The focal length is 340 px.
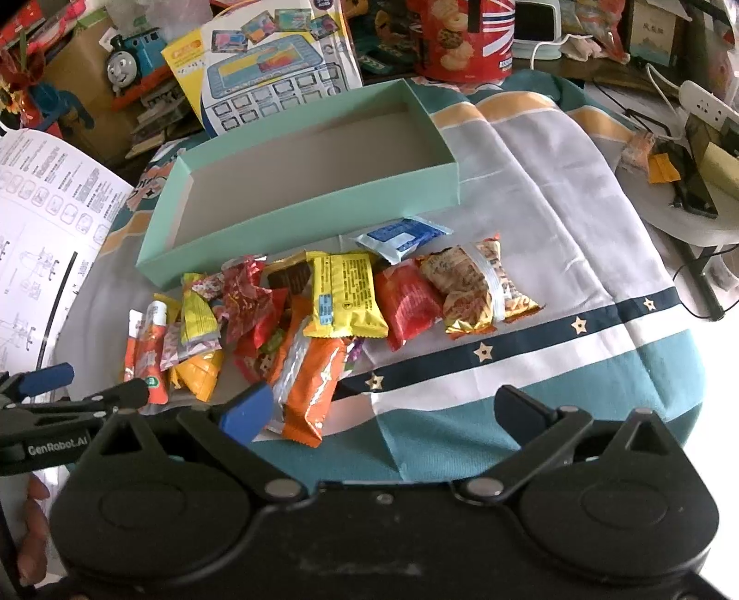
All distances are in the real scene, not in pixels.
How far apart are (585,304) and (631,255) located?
95mm

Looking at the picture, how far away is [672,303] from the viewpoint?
0.254 m

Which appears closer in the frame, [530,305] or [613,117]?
[530,305]

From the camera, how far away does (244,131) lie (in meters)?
0.452

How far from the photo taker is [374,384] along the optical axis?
0.269m

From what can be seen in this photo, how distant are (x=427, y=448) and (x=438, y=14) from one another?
0.577m

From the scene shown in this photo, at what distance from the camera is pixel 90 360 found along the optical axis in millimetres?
343

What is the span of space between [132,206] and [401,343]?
1.995 feet

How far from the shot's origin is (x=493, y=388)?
0.817 ft

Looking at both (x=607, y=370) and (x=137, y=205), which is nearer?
(x=607, y=370)

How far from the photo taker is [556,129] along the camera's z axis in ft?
1.305

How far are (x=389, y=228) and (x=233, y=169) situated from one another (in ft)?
1.056

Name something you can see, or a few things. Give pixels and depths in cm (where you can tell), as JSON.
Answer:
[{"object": "blue-and-white sachet", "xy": [402, 235], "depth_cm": 30.8}, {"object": "red biscuit tin", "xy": [466, 37], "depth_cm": 40.7}, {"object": "clear-wrapped cake", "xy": [475, 286]}, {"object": "striped cloth", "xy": [554, 193], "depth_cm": 34.3}, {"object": "red packet", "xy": [408, 300], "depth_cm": 26.5}, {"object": "yellow packet", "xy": [346, 295], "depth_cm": 26.9}]

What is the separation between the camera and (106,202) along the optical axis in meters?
0.520

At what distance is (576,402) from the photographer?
9.05 inches

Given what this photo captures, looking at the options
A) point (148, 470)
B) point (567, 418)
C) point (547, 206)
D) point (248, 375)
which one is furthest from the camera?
point (547, 206)

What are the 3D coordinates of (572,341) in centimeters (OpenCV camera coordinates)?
(15.9, 3.1, 25.7)

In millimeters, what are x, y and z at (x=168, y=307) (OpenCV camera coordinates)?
(-245, 4, 337)
